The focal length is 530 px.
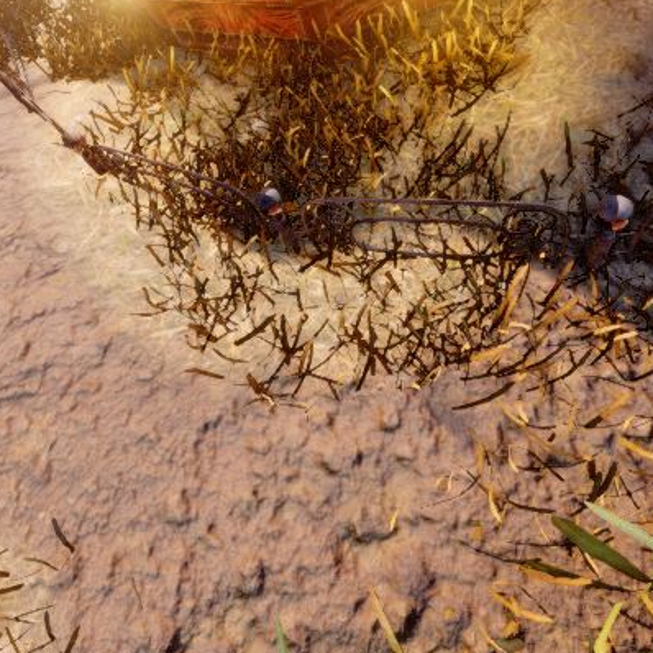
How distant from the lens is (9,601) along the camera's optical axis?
9.01ft

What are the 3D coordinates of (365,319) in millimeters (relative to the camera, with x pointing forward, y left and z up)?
(3538, -252, 66)

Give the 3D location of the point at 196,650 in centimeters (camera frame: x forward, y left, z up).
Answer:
(261, 62, -150)

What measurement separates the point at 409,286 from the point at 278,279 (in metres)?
0.91

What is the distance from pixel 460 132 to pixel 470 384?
1.82 m

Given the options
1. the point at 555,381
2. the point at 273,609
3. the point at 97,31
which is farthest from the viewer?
the point at 97,31

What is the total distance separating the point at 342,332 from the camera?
11.2ft

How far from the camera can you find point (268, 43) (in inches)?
191

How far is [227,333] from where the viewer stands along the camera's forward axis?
334 cm

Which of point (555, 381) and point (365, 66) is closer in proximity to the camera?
point (555, 381)

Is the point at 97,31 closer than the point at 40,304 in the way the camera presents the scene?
No

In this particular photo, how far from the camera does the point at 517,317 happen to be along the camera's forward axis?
3.12 metres

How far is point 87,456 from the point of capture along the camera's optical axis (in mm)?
3026

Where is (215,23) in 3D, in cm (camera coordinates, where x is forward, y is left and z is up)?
(481, 109, 297)

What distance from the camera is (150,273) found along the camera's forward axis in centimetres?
383

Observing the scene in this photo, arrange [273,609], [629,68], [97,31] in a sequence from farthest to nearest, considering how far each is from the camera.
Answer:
[97,31], [629,68], [273,609]

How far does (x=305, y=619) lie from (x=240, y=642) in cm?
32

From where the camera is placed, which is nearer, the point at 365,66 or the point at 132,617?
the point at 132,617

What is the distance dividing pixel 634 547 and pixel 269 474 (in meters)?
1.83

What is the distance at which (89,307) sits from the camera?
3.59m

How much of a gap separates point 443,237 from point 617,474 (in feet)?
5.84

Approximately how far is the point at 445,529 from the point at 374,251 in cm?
189

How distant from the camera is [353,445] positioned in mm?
3018
